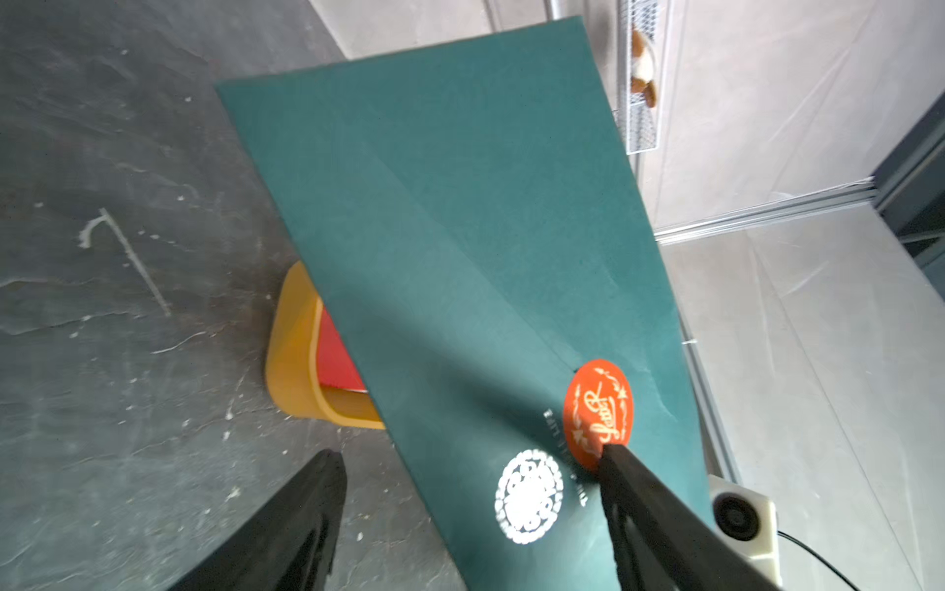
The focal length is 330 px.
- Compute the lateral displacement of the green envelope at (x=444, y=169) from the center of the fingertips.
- left 0.3 inches
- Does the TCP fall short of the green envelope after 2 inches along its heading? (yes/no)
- no
